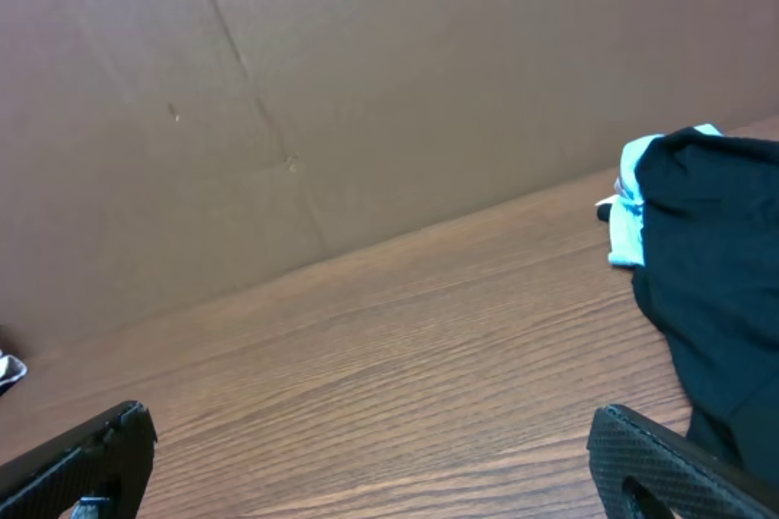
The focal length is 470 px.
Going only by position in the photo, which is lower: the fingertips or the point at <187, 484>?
the point at <187, 484>
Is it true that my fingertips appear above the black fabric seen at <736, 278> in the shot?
no
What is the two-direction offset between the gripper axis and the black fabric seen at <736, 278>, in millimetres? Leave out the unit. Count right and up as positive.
(+244, -71)
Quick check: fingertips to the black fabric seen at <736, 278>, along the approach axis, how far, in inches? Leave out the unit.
8.1
